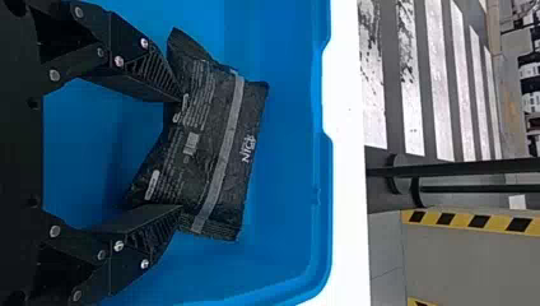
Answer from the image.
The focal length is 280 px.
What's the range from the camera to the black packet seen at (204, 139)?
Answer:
Somewhere near 19 cm.
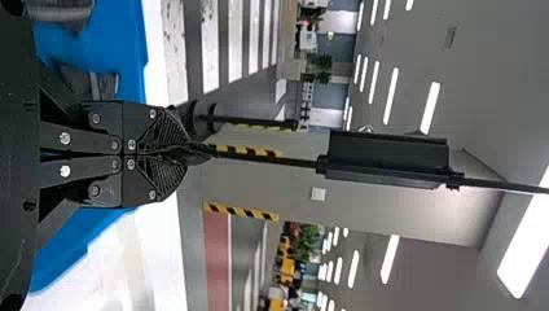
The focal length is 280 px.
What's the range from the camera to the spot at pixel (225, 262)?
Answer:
Somewhere near 407 cm.
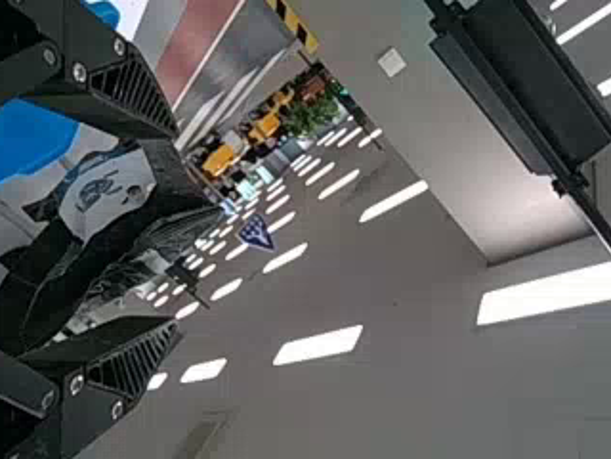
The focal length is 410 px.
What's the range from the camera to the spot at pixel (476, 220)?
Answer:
Somewhere near 274 cm.
